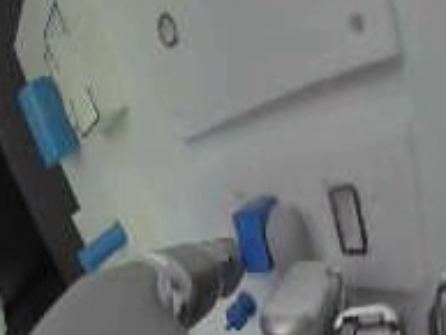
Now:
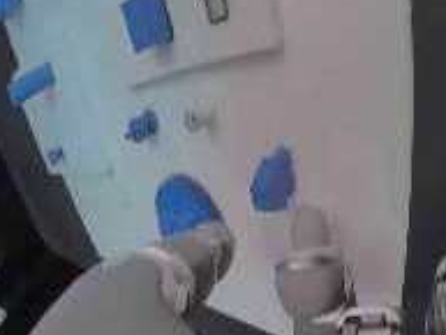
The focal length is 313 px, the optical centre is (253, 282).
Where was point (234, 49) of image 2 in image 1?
[371, 282]
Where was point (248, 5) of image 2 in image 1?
[393, 245]
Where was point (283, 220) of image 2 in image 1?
out of view
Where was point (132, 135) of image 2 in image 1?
[235, 325]
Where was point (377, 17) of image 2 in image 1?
out of view
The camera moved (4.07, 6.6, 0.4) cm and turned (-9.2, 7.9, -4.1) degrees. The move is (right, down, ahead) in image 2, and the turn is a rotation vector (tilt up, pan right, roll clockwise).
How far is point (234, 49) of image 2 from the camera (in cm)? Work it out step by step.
Same point in image 1: (371, 282)
Lens distortion: too large to triangulate
Estimated depth ≈ 12.5 cm
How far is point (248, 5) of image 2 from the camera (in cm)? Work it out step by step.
Same point in image 1: (393, 245)
Lens distortion: too large to triangulate
Estimated depth ≈ 11.1 cm
